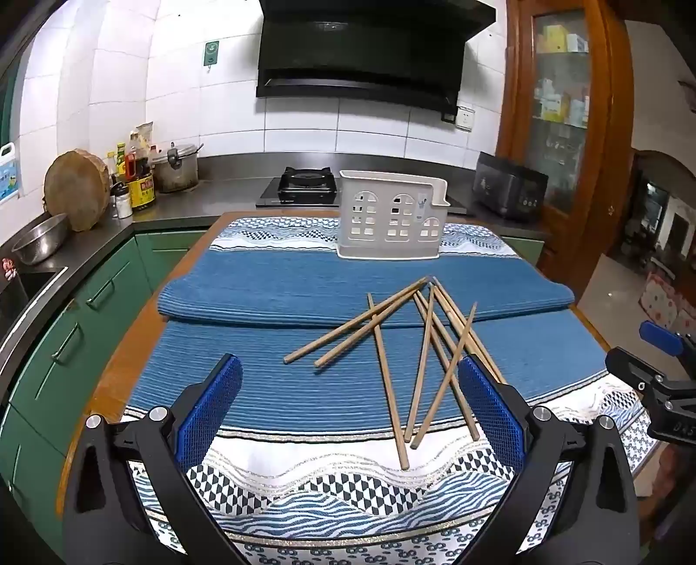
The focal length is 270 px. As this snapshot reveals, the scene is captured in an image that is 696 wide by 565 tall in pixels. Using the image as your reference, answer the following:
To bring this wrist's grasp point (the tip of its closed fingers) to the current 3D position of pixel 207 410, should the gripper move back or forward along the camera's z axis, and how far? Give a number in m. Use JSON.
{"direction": "back", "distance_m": 0.056}

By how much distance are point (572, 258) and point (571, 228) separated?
118 millimetres

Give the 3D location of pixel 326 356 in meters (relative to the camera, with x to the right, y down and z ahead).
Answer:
(-0.025, 0.076, 0.263)

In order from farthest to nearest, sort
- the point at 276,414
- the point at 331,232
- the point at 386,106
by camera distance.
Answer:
the point at 386,106, the point at 331,232, the point at 276,414

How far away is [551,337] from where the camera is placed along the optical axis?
0.32 m

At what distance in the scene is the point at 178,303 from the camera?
0.30 meters

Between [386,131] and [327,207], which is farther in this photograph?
[386,131]

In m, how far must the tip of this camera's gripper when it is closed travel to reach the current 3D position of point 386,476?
0.14

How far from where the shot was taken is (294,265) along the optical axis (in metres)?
0.43

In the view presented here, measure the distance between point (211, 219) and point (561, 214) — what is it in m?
1.28

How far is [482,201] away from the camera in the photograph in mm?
990

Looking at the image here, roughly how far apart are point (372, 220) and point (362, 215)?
0.02 meters

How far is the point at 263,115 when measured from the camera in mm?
984

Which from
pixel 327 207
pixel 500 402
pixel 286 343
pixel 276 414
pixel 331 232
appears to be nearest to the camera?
pixel 500 402

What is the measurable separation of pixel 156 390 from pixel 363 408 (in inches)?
8.61

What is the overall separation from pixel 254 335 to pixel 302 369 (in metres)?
0.08

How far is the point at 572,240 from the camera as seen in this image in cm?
78.2

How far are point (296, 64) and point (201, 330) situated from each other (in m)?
1.07

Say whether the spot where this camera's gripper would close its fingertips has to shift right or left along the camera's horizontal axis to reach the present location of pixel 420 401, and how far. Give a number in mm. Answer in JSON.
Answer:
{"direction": "right", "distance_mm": 70}

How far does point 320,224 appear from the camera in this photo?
584 millimetres

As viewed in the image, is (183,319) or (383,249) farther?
(383,249)

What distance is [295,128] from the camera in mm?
1042

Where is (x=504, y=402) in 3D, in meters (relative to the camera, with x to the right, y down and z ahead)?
(0.051, 0.040, 0.072)

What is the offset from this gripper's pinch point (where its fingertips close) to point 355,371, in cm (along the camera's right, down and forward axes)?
(0.5, 6.0, 14.1)

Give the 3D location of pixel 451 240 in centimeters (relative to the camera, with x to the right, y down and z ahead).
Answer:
(22.9, -9.4, 57.5)

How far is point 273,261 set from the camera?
0.43m

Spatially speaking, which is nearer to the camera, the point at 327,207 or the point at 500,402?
the point at 500,402
